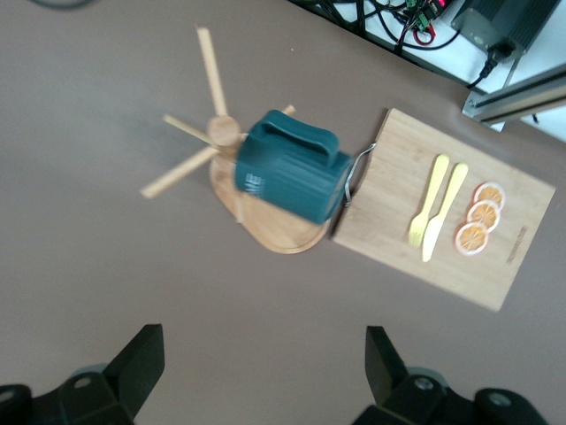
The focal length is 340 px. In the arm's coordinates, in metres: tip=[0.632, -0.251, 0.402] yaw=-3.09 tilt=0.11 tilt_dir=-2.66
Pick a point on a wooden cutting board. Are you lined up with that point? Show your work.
Wooden cutting board: at (374, 225)
Where the gripper would land: (255, 244)
Offset right in the picture: about 0.197 m
Offset up in the picture: about 0.028 m
Picture right, in the arm's axes = (cos(yaw), sin(yaw)) = (cos(-3.09), sin(-3.09)) = (-0.999, -0.052)
Picture up, in the arm's axes = (-sin(yaw), cos(yaw)) = (0.052, -0.999)
Move = offset right * picture right + offset up * picture up = 0.197 * (-0.999, -0.052) + 0.028 * (0.052, -0.999) = (-0.195, -0.038) m
Target = tip + move = (0.632, -0.251) + (-0.195, -0.038) = (0.437, -0.289) m
Length of the move = sqrt((-0.195)^2 + (-0.038)^2) = 0.199 m
Lined up (within 0.02 m)? 0.199 >= 0.02, so no
